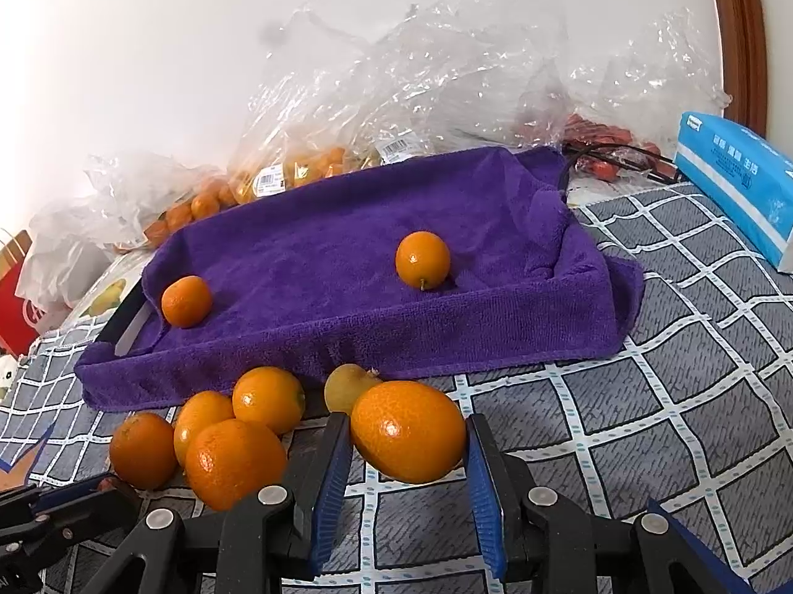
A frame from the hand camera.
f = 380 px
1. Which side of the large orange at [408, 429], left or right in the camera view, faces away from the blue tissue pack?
Left
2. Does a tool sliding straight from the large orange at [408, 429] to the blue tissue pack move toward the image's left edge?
No
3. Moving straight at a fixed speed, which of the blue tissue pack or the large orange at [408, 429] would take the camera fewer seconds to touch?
The large orange
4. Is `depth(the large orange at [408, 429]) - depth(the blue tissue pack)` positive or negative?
Negative
